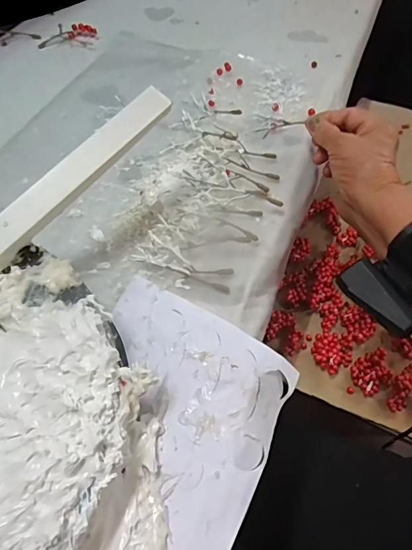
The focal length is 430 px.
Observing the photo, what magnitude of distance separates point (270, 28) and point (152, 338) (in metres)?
0.517

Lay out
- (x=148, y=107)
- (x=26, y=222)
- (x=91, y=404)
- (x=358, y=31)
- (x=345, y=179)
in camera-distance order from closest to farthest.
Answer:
1. (x=91, y=404)
2. (x=26, y=222)
3. (x=148, y=107)
4. (x=345, y=179)
5. (x=358, y=31)

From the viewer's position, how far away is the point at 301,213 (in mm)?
420

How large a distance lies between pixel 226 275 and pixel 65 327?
139 mm

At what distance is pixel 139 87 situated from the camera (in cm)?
52.4

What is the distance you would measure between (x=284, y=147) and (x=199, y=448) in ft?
1.046

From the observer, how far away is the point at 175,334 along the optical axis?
0.307m

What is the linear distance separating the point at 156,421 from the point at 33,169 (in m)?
0.302

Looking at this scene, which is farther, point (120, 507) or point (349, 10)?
point (349, 10)

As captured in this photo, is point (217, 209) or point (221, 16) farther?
point (221, 16)

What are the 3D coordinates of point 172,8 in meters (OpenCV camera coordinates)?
(-0.051, -0.404, 0.646)

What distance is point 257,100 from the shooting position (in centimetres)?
50.5

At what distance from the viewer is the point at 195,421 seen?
273 millimetres

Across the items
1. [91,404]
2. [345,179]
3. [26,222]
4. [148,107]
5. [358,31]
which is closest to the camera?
[91,404]

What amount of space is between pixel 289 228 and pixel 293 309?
198mm

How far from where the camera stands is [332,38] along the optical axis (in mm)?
587

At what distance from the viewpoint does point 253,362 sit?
29.9cm

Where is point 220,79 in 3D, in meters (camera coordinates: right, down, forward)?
(0.018, -0.242, 0.528)

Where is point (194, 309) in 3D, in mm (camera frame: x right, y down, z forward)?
(-9, 26, 319)

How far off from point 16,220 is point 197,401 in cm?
17.3

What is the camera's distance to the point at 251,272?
0.349m

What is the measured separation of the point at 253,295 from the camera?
343 mm

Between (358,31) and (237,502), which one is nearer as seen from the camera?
(237,502)
